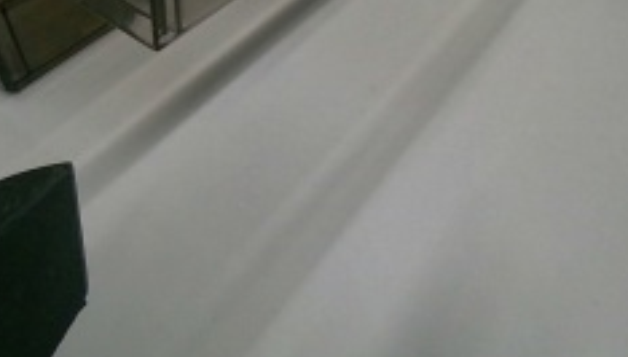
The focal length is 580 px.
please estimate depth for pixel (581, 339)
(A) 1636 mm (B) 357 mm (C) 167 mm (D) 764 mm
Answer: C
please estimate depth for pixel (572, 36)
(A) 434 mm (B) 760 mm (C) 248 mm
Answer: C
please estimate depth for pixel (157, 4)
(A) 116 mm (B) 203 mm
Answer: A
